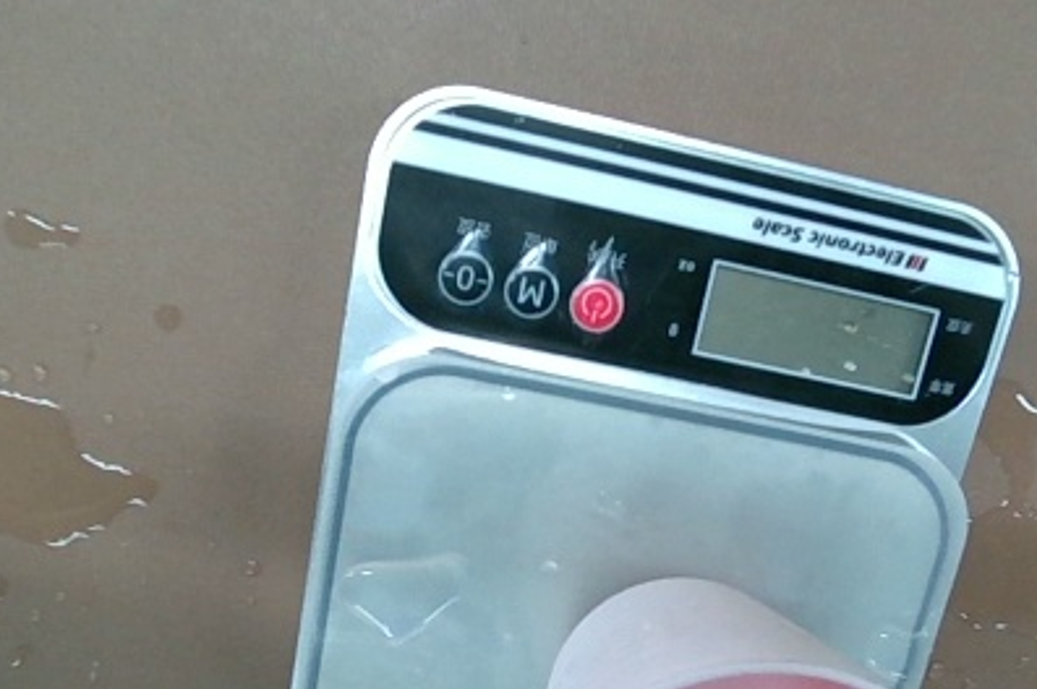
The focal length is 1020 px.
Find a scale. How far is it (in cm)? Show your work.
Pixel: (643, 356)
Endpoints: (319, 500), (947, 595)
Span in pixels = √((947 − 319)² + (595 − 500)²) = 635 px
Physical span ≈ 14.5 cm
Depth = focal length × physical span / span in pixels = 1020 × 14.5 / 635 = 23.3 cm
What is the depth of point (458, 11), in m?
0.22
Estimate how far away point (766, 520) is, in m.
0.23
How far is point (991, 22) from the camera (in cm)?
23.2
